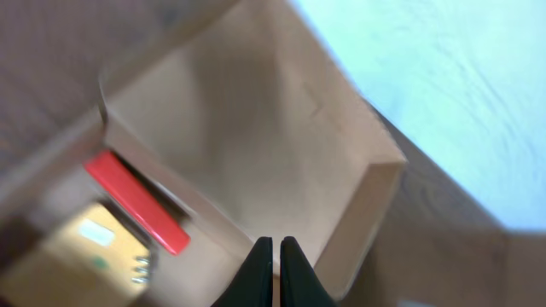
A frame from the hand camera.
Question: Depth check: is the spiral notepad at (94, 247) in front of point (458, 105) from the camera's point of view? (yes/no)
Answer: yes

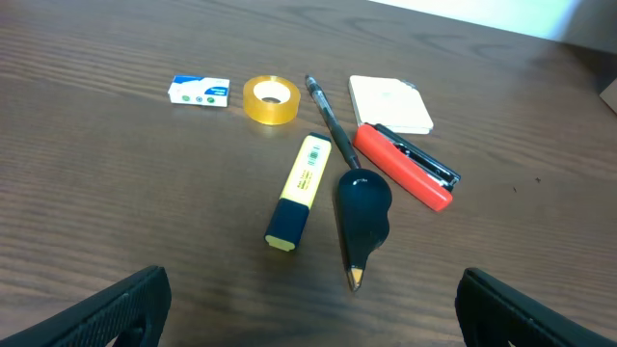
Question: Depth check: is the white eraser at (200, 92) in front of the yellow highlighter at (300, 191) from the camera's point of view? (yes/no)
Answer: no

